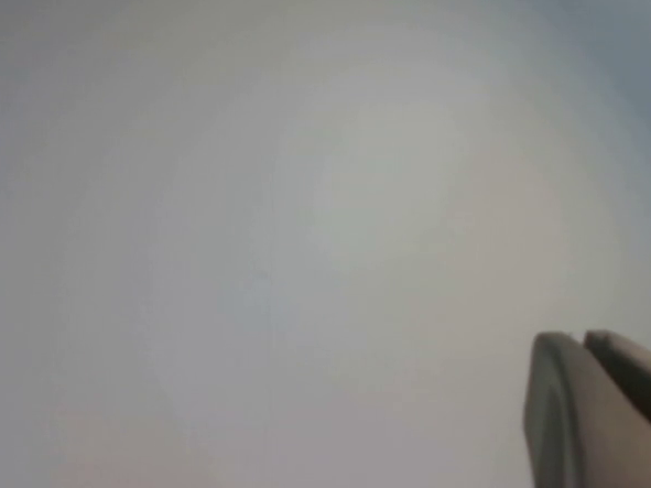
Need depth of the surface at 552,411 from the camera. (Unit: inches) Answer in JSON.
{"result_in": 4.1}
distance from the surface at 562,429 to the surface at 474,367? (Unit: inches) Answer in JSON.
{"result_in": 15.7}
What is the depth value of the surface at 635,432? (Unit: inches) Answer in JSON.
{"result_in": 3.1}
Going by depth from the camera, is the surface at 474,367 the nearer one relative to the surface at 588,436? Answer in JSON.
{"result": false}
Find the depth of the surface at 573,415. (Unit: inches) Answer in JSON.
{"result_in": 3.6}
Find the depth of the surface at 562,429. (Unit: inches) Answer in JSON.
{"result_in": 3.8}
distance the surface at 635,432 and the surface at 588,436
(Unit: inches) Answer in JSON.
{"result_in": 0.2}
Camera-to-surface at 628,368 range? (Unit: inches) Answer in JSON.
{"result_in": 3.9}
